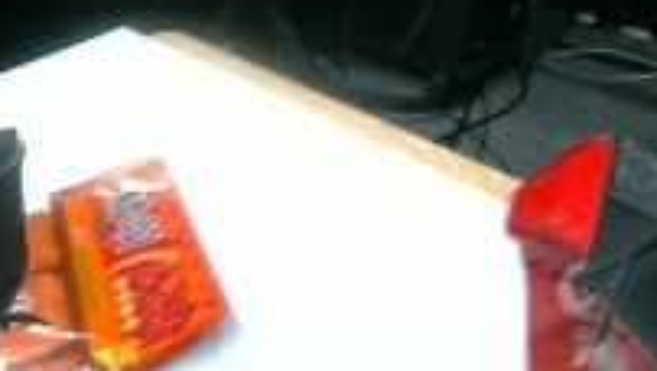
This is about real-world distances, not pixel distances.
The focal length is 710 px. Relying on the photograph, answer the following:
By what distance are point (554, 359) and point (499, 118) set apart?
5.444 ft

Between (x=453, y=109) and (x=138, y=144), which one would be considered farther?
(x=453, y=109)

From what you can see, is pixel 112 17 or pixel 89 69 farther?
pixel 112 17

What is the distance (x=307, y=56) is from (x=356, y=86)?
16.0 centimetres

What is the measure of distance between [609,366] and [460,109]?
5.582ft

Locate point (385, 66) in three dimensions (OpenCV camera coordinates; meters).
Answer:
(0.138, -0.302, 1.806)

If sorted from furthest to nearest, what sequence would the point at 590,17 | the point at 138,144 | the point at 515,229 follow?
the point at 590,17, the point at 138,144, the point at 515,229

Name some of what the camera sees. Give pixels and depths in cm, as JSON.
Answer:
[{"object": "red packet", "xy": [580, 349], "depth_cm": 22.9}]

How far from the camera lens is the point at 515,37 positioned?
6.260 feet

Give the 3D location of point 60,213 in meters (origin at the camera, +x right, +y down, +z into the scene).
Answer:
(-0.186, 0.019, 0.473)

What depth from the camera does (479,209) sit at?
515 mm

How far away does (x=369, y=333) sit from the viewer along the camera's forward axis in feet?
1.377

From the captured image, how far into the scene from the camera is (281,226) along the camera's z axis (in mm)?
494

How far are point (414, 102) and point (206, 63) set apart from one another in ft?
4.004

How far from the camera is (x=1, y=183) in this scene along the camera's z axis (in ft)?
0.272

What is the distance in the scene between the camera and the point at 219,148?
572mm

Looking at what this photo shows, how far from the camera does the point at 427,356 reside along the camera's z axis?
407 mm

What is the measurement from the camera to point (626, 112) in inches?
73.25
